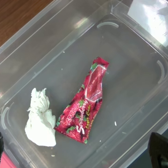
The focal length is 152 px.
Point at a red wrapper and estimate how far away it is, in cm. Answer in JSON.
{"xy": [84, 109], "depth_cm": 24.5}
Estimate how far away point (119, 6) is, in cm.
28.3
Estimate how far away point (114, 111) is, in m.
0.25
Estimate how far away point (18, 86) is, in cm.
27.5
